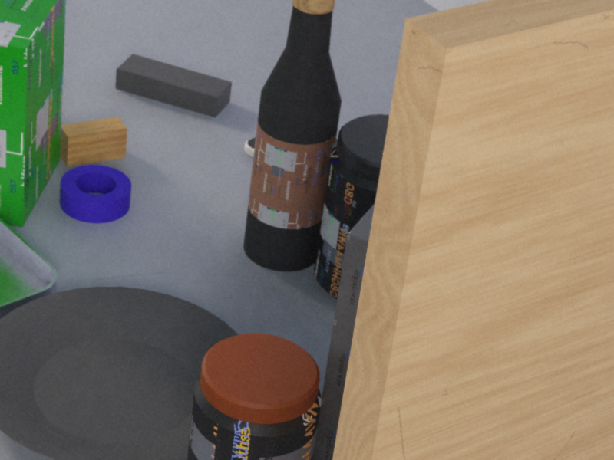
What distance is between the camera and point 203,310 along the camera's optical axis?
3.899ft

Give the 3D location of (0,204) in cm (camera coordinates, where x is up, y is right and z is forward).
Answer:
(2.0, -23.6, 127.3)

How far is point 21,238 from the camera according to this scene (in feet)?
4.050

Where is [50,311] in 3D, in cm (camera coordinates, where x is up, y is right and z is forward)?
(-5.8, -18.2, 117.4)

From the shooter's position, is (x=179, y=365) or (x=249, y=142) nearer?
(x=179, y=365)

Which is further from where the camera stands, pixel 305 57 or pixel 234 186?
pixel 234 186

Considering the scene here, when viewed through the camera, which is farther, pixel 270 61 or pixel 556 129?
pixel 270 61

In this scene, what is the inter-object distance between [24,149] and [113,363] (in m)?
0.195

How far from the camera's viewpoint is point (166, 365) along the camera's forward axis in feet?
3.798

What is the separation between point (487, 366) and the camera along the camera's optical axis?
579 millimetres

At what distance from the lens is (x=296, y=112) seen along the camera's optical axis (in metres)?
1.196

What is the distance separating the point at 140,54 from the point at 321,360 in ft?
1.517

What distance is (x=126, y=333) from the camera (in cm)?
117.8

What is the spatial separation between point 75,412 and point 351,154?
268 mm

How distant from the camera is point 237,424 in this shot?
0.955 metres

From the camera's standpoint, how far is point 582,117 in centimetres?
53.4

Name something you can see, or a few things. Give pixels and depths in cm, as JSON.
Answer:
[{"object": "block", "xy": [173, 85], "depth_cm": 145.2}]

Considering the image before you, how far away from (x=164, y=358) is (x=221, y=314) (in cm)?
7.3
